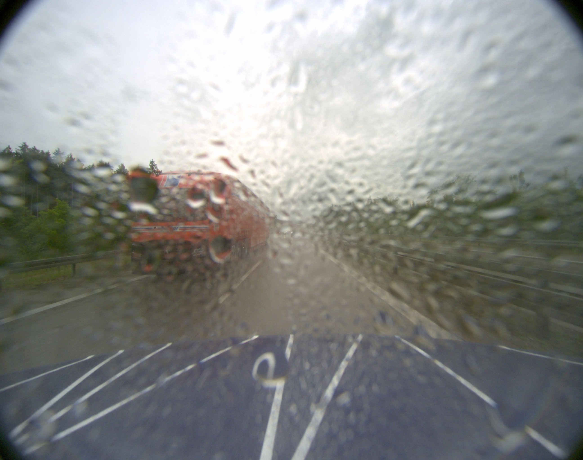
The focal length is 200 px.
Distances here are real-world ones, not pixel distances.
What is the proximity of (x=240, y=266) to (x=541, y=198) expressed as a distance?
22542 millimetres

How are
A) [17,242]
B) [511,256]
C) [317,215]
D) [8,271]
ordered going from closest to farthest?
1. [317,215]
2. [8,271]
3. [17,242]
4. [511,256]

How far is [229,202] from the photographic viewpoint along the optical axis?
27.7ft

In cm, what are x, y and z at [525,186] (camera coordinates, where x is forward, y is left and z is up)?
(1735, -1974, 390)

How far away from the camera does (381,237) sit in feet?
119

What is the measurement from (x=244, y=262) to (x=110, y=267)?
710cm

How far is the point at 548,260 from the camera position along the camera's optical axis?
33.5ft

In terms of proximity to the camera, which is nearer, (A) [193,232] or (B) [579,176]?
(A) [193,232]

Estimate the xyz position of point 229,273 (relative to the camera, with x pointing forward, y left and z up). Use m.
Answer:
(8.17, 2.53, -1.62)

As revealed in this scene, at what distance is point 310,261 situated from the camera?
1032 cm

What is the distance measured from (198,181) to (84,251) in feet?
122

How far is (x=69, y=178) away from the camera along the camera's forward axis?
196 ft

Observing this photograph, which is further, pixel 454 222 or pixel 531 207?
pixel 454 222

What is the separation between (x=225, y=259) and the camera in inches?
315

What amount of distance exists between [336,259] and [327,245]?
943 centimetres

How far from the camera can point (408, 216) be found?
34441mm

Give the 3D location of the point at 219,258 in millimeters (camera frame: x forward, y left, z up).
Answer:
(7249, 2581, -920)

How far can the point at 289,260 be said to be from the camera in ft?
33.4

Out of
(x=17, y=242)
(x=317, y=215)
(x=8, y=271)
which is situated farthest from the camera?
(x=17, y=242)

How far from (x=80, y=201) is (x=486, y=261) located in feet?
308

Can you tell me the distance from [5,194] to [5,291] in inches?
191

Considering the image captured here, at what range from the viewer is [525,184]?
1728cm

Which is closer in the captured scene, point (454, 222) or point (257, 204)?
point (257, 204)
